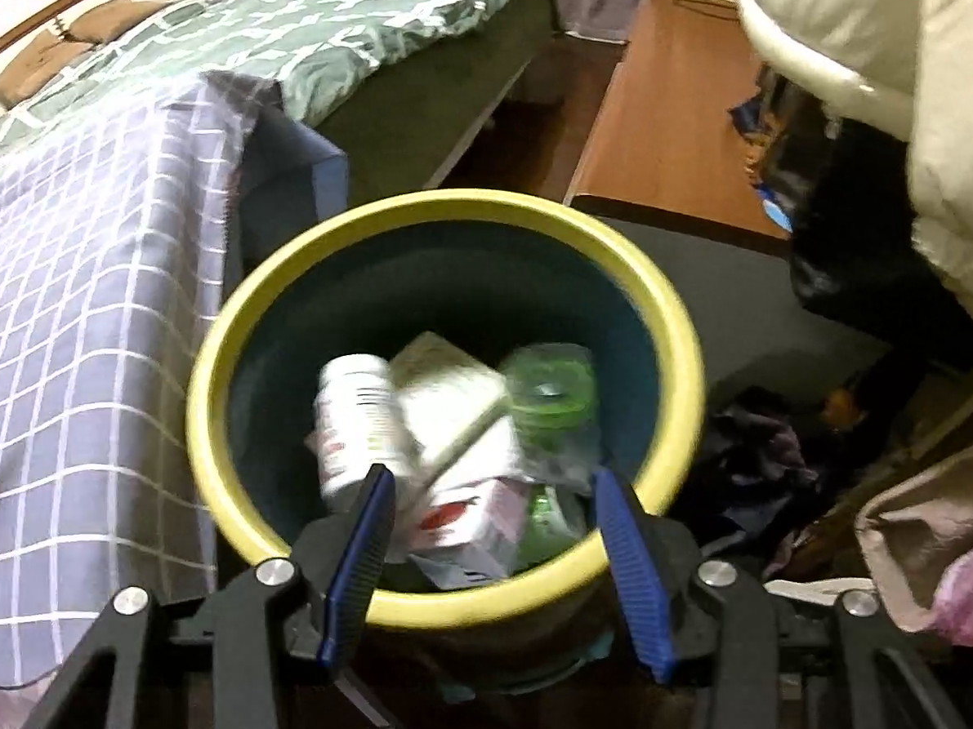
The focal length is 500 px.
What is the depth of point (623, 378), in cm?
26.5
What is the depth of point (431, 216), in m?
0.29
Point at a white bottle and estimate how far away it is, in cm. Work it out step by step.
Position in the image: (361, 428)
Edge pixels: (317, 436), (404, 427)
Size in the image = √((404 - 317)² + (436 - 427)²) = 87 px
Physical size ≈ 4.7 cm
Depth = focal length × physical size / size in the image = 500 × 4.7 / 87 = 27.0 cm
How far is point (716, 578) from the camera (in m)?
0.07
